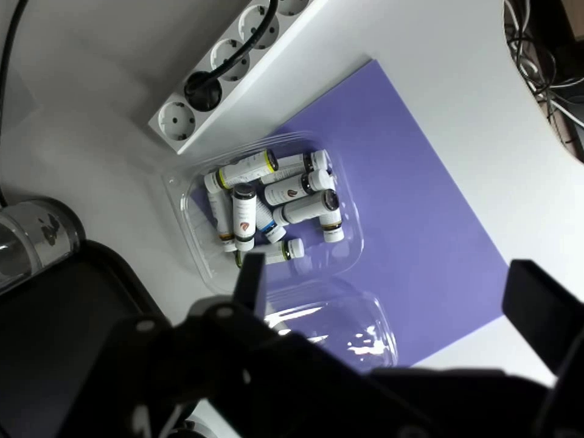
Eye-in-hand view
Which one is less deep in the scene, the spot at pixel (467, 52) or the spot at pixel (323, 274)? The spot at pixel (467, 52)
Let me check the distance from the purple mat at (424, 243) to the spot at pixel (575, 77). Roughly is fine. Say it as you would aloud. Ninety-six centimetres
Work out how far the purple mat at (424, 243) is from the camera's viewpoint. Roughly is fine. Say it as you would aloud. Fifty-one centimetres
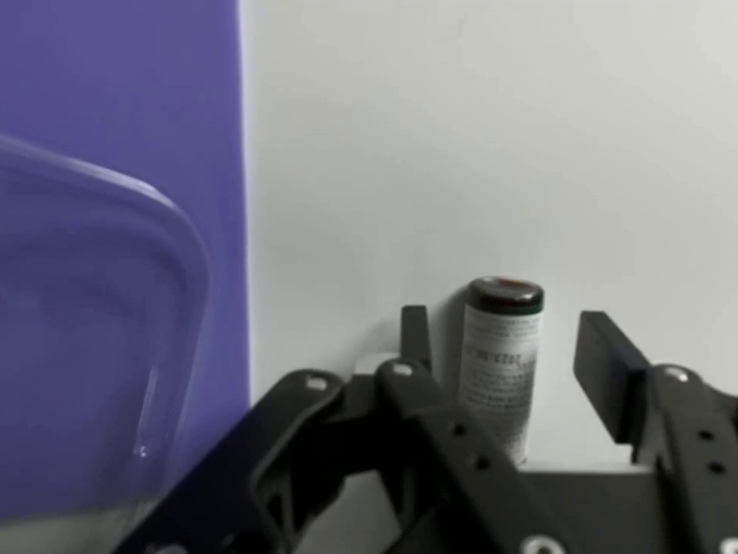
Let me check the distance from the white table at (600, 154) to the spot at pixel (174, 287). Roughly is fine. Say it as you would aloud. Fourteen centimetres
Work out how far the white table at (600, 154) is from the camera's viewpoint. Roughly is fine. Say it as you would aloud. Nineteen centimetres
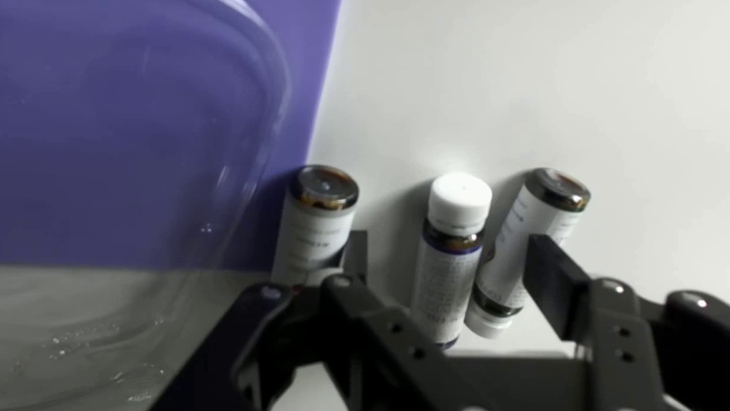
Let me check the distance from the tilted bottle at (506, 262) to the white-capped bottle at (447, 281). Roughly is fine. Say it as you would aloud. Three centimetres
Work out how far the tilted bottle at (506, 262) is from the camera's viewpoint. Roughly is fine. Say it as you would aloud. Eighteen centimetres
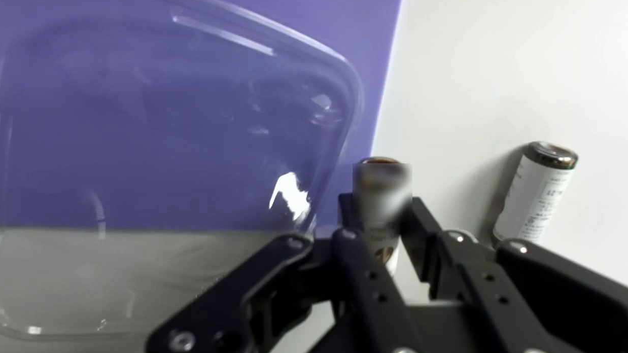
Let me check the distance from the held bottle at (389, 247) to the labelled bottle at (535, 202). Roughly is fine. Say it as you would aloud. Nine centimetres
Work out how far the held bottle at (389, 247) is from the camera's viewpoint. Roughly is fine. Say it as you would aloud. Seventeen centimetres
